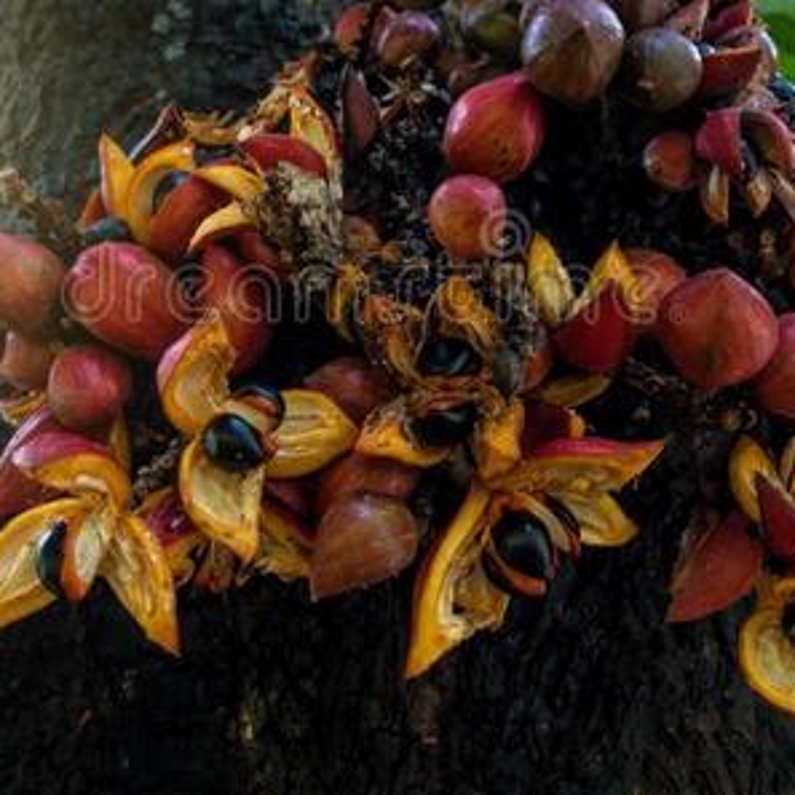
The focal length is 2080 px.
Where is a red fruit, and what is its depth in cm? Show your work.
Location: (239, 303)
Edge pixels: (220, 247), (258, 362)
Apparent size = √((258 − 220)² + (362 − 247)²) = 121 px
Physical size ≈ 2.8 cm
Distance = focal length × physical size / apparent size = 2080 × 2.8 / 121 = 48.1 cm
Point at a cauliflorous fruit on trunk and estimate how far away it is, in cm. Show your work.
Location: (127, 298)
Edge pixels: (76, 260), (178, 335)
Apparent size = √((178 − 76)² + (335 − 260)²) = 127 px
Physical size ≈ 2.9 cm
Distance = focal length × physical size / apparent size = 2080 × 2.9 / 127 = 47.5 cm
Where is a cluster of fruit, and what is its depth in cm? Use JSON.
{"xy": [472, 306], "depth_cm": 45.1}
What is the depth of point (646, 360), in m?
0.48
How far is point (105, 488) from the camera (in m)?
0.46
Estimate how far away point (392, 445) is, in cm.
44.9
